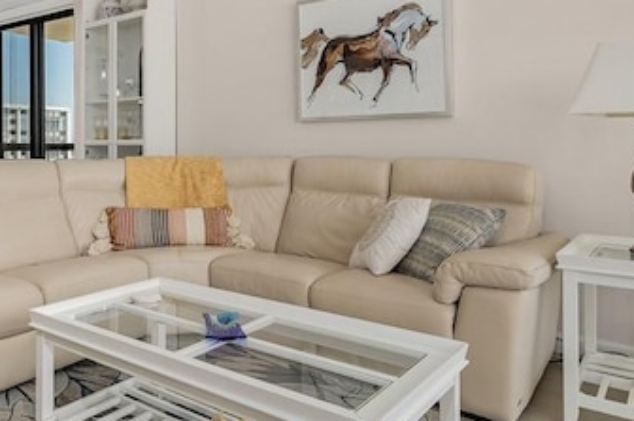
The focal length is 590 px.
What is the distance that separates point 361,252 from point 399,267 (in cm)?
18

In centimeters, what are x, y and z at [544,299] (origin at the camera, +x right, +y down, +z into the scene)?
(83, 32, 243)

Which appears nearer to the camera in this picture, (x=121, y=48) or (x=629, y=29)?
(x=629, y=29)

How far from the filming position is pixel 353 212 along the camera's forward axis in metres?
3.12

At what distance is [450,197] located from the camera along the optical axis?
2962mm

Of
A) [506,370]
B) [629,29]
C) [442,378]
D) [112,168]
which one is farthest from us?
[112,168]

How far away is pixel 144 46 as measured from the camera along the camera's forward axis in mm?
3998

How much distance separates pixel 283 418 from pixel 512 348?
43.6 inches

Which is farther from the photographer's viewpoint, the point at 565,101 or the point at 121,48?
the point at 121,48

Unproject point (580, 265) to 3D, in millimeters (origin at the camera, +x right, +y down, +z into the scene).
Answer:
(906, 180, 2285)

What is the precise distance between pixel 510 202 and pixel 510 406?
0.94 metres

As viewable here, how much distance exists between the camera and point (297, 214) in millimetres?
3305

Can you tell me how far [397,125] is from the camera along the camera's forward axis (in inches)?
134

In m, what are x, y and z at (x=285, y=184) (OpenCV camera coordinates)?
(-0.19, -0.16, 3.47)

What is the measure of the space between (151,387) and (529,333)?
138cm

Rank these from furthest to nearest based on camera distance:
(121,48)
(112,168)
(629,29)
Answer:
1. (121,48)
2. (112,168)
3. (629,29)

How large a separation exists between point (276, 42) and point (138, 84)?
111cm

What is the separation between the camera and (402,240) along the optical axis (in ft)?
8.67

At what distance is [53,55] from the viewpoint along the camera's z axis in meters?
5.40

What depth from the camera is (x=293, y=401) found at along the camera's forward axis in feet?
4.44

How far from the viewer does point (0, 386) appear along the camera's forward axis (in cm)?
223

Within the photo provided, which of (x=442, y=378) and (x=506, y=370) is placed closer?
(x=442, y=378)

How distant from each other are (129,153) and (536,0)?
9.42ft
